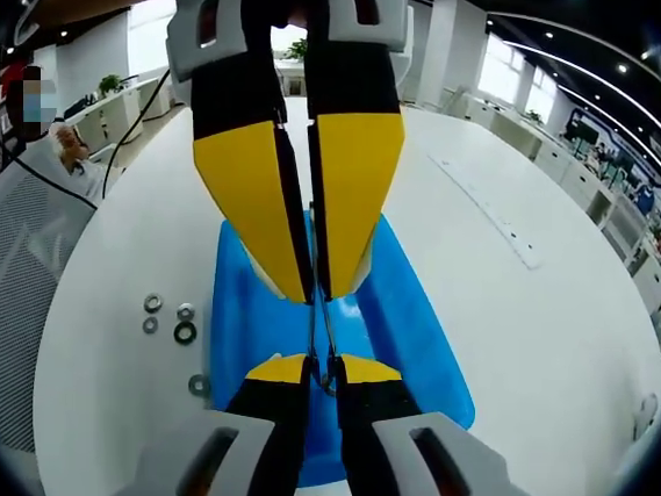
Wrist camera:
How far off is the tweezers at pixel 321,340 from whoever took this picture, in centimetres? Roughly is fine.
16 centimetres.
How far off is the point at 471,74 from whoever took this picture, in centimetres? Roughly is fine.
296 centimetres.
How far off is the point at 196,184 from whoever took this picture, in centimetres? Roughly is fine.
29 centimetres.
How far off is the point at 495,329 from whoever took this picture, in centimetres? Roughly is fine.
18 centimetres.
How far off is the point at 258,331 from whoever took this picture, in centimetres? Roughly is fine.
16 centimetres.
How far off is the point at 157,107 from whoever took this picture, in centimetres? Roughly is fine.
284 centimetres.
